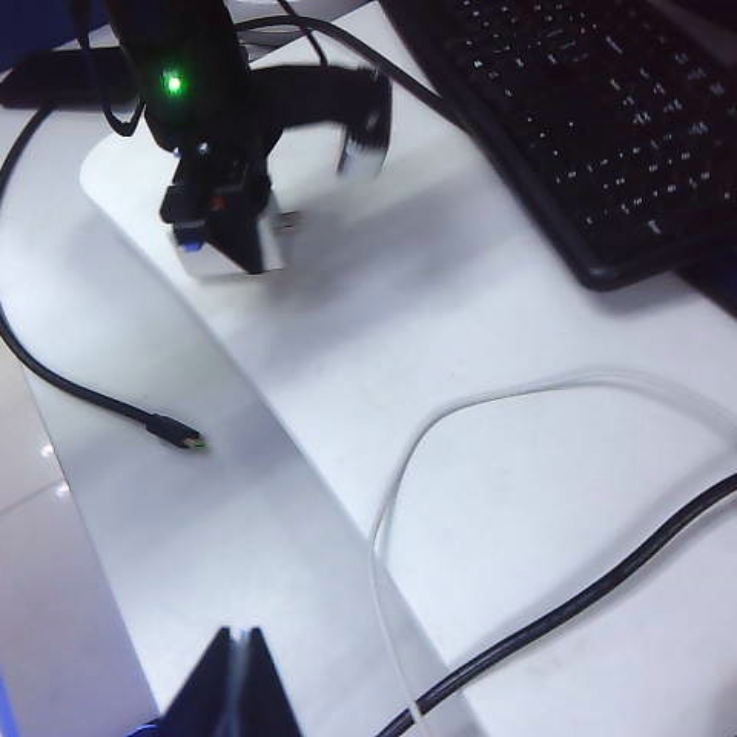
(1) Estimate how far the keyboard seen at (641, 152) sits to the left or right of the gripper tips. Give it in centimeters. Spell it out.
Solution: twenty centimetres right
